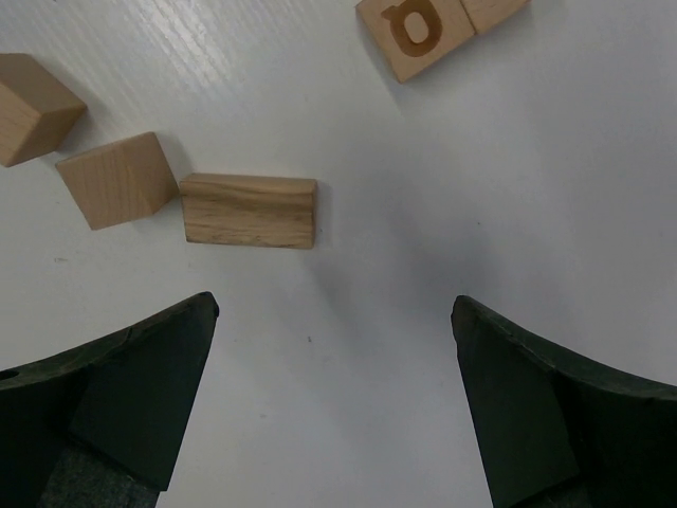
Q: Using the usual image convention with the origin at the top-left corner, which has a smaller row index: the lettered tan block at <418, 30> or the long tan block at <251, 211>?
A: The lettered tan block.
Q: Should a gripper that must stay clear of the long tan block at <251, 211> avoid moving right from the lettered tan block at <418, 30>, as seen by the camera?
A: No.
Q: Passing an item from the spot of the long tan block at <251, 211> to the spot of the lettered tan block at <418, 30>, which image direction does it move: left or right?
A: Right.
